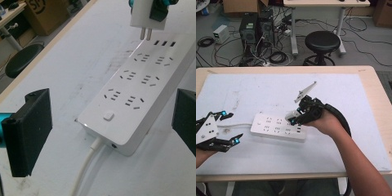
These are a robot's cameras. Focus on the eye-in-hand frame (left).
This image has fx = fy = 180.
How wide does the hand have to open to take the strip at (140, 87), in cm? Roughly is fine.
I'd say 9 centimetres.

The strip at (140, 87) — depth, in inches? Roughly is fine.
Roughly 10 inches from the viewpoint.

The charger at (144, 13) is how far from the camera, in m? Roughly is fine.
The charger at (144, 13) sits about 0.22 metres away.

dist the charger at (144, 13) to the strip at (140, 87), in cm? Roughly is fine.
That's roughly 10 centimetres.

